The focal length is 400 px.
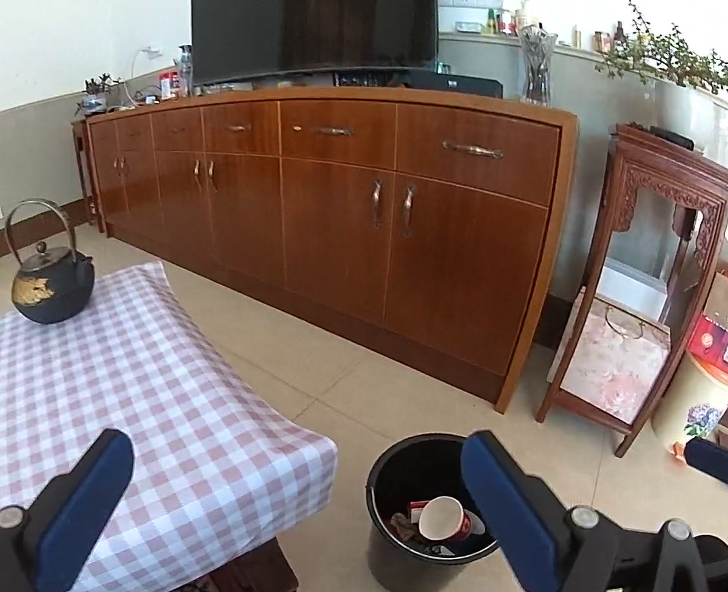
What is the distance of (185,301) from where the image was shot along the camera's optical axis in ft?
4.64

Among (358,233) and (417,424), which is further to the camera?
(358,233)

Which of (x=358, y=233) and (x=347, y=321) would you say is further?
(x=347, y=321)

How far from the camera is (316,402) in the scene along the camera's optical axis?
1.01 meters

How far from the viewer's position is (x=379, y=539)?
20.33 inches

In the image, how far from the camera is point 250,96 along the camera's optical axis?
3.517 feet

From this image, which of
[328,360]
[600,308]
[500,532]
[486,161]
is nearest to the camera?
[500,532]

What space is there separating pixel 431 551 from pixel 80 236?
102.65 inches

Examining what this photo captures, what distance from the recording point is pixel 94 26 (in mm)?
1802

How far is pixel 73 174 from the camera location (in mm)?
2102

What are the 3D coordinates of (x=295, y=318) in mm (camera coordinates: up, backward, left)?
(-78, -1363, 240)

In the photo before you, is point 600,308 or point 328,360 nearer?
point 600,308

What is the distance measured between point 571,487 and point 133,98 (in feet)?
8.56

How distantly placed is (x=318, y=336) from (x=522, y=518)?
1220 mm

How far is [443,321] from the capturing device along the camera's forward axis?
3.388 ft

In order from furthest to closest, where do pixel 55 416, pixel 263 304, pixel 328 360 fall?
pixel 263 304
pixel 328 360
pixel 55 416

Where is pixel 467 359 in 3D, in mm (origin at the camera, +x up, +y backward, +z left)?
(-167, -1035, -284)

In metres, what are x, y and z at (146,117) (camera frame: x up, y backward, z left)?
(0.800, -1.389, 0.899)

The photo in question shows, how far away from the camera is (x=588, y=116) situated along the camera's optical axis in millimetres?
967

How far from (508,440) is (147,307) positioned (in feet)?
2.91

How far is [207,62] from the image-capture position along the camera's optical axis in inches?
57.14

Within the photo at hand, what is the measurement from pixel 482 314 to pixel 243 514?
0.79 m

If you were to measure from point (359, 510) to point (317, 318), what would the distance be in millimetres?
695
